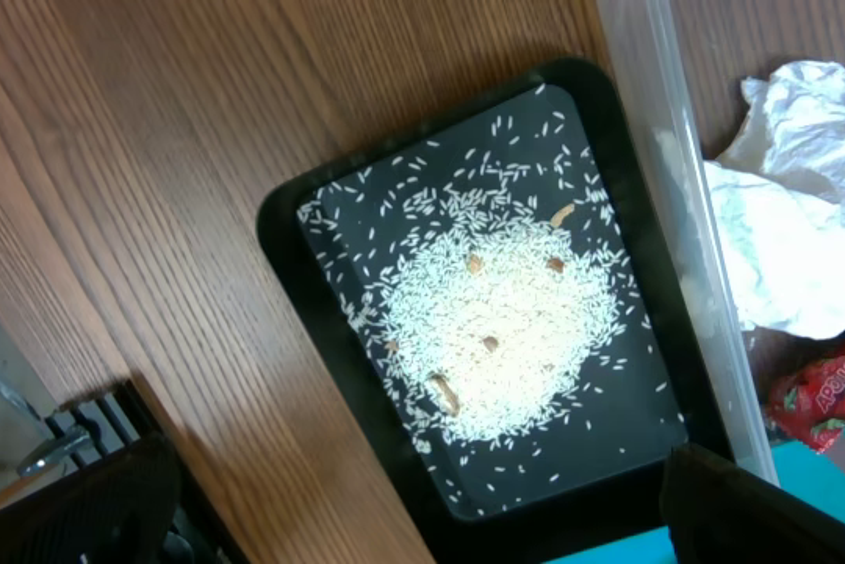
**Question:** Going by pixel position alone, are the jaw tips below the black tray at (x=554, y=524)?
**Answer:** no

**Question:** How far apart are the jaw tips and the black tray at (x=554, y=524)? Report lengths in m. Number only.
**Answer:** 0.285

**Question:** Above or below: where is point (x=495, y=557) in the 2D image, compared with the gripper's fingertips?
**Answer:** below

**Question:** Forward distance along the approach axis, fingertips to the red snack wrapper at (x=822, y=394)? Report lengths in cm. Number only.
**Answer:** 14.7

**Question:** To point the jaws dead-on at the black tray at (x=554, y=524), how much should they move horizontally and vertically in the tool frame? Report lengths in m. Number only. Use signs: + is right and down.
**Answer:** (0.088, 0.218)

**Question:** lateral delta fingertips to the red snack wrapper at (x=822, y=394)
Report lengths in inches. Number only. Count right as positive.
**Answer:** 8.5

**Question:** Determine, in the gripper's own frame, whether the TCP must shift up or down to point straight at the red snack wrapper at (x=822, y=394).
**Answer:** down

